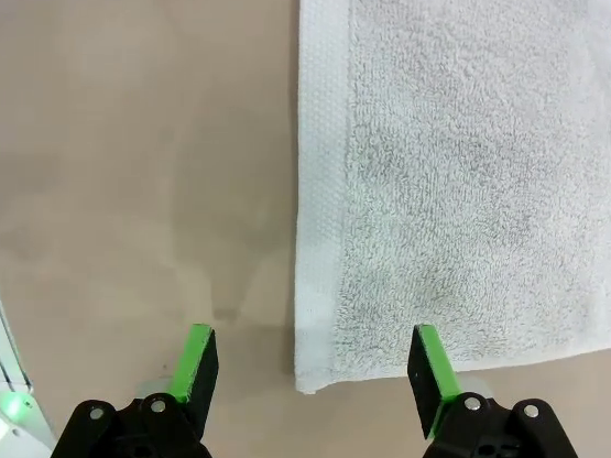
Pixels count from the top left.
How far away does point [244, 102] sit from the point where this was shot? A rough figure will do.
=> approximately 5 inches
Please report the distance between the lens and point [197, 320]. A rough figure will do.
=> approximately 6 inches
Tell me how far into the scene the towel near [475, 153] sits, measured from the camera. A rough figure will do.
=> approximately 6 inches
